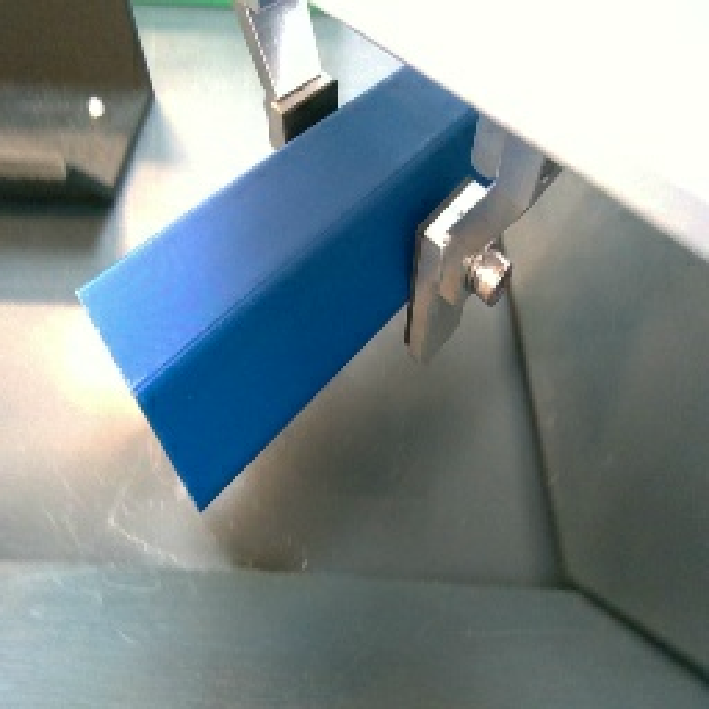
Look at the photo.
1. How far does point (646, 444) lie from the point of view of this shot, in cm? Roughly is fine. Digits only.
14
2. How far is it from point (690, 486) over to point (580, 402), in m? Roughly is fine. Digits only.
0.04
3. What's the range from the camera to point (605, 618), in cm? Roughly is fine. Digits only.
13
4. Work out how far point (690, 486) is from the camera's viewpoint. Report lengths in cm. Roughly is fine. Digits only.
13
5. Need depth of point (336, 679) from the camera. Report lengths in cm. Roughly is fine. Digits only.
11
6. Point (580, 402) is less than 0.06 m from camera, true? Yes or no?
no
